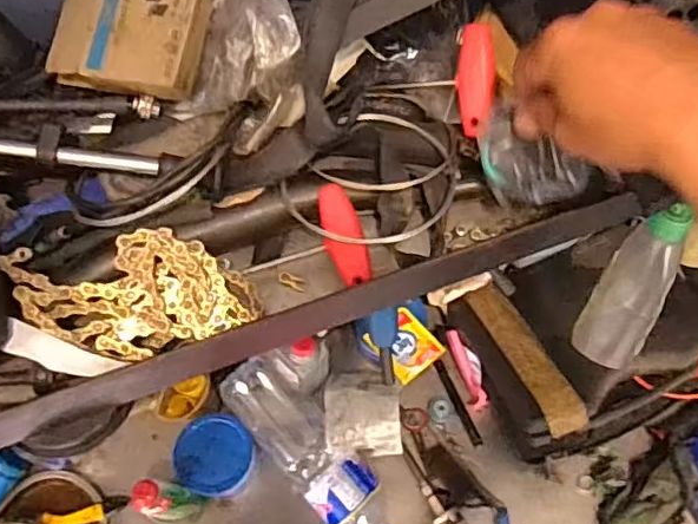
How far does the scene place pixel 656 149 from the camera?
30.1 centimetres

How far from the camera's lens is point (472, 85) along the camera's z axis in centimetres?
44.6

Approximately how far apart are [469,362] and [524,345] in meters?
0.092

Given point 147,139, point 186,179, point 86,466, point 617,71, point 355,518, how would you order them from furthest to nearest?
1. point 86,466
2. point 355,518
3. point 147,139
4. point 186,179
5. point 617,71

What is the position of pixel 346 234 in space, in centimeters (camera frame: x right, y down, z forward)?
(-0.2, -1.8, 43.0)

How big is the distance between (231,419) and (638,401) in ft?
1.835

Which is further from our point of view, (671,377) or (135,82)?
(671,377)

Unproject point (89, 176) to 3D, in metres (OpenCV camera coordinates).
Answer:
(-0.170, -0.056, 0.443)

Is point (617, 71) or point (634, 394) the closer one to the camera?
point (617, 71)

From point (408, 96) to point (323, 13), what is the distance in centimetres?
10.3

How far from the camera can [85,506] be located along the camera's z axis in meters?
0.922

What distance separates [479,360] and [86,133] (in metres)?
0.672

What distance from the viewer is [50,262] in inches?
16.93

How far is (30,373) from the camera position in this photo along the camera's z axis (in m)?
0.414

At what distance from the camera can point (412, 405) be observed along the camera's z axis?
1006 millimetres

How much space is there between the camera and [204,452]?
88.7cm

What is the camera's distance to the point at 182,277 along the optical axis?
41.8 centimetres

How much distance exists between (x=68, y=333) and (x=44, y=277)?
0.040 m

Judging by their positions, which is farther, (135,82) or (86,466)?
(86,466)

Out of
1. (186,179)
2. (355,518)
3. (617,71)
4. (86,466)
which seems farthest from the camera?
(86,466)

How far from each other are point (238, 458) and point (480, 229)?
565mm

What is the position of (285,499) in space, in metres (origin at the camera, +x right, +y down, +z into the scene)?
(-0.087, 0.329, 0.933)

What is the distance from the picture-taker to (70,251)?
1.415ft
